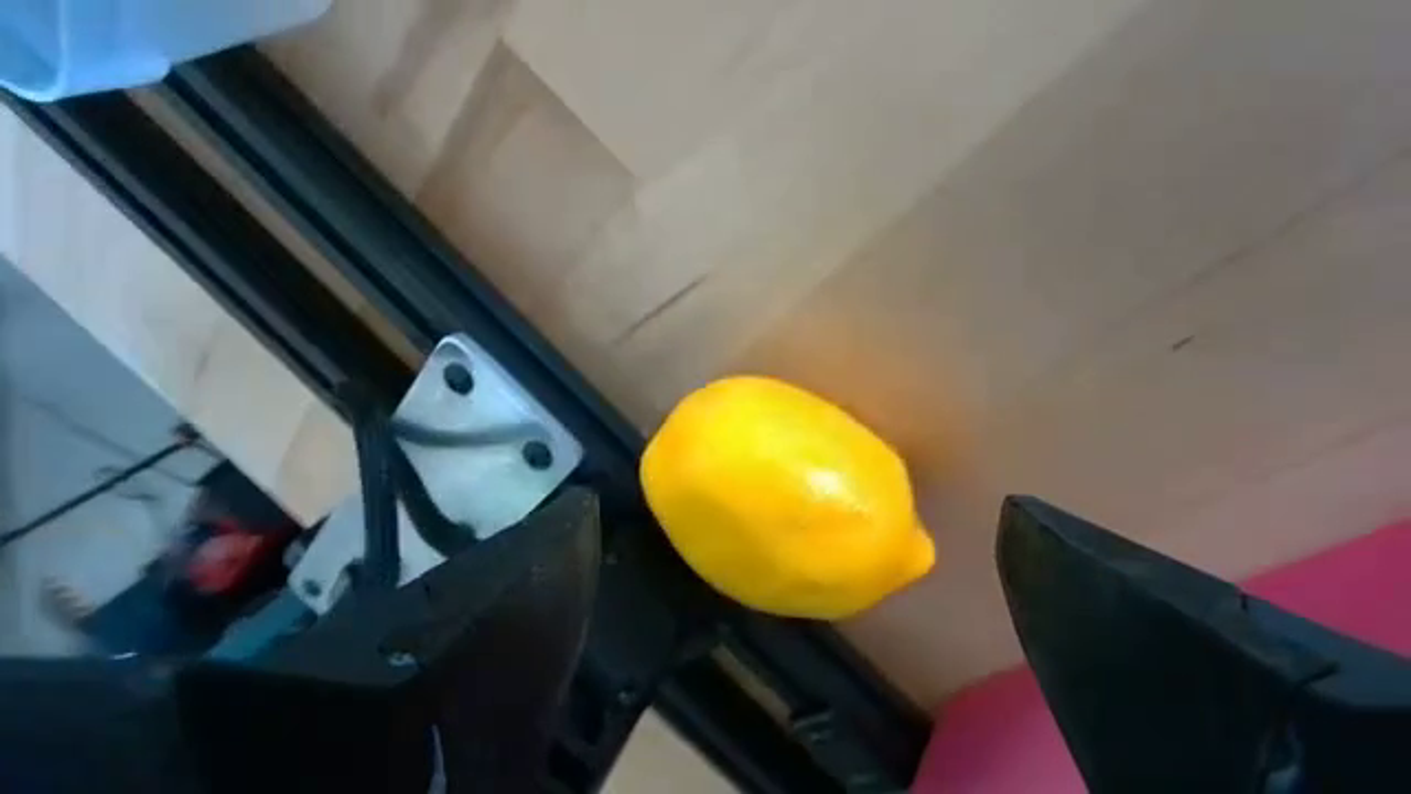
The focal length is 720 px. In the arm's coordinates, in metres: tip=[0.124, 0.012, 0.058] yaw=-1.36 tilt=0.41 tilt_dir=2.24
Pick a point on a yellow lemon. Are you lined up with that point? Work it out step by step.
Yellow lemon: pixel (777, 486)
Spot straight below the gripper: (871, 333)
Offset right in the image ≈ -0.010 m
Offset up in the image ≈ -0.020 m
Image right, in the arm's axes = (cos(yaw), sin(yaw)) = (cos(-1.36), sin(-1.36)) = (0.209, -0.978)
Image up, in the arm's axes = (-sin(yaw), cos(yaw)) = (0.978, 0.209)
Move = offset right × image right + offset up × image up = -0.010 × (0.209, -0.978) + (-0.020) × (0.978, 0.209) = (-0.022, 0.006) m
New position = tip + move = (0.124, 0.012) + (-0.022, 0.006) = (0.102, 0.018) m
Distance to move = √((-0.022)² + 0.006²) = 0.023 m
Lined up (within 0.02 m)? 0.023 ≥ 0.02, so no
